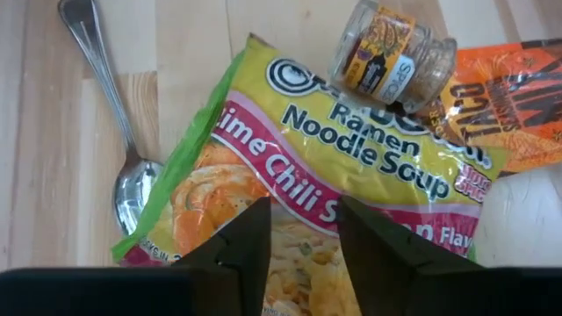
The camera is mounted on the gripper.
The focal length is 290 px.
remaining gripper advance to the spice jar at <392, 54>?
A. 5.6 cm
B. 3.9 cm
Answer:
B. 3.9 cm
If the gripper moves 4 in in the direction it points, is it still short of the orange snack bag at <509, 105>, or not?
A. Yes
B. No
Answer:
B. No
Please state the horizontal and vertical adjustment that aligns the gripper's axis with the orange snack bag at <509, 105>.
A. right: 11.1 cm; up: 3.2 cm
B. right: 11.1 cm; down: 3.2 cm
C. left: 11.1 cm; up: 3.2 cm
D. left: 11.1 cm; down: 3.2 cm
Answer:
A. right: 11.1 cm; up: 3.2 cm
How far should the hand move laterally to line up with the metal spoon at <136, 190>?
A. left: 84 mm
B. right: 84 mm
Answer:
A. left: 84 mm
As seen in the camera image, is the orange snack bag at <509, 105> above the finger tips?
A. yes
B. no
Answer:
A. yes
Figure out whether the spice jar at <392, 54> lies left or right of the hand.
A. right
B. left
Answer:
A. right
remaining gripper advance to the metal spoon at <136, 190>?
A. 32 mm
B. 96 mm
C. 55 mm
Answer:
A. 32 mm
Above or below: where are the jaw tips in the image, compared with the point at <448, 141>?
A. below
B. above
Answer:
A. below
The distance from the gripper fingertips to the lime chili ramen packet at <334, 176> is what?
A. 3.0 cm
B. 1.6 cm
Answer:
B. 1.6 cm
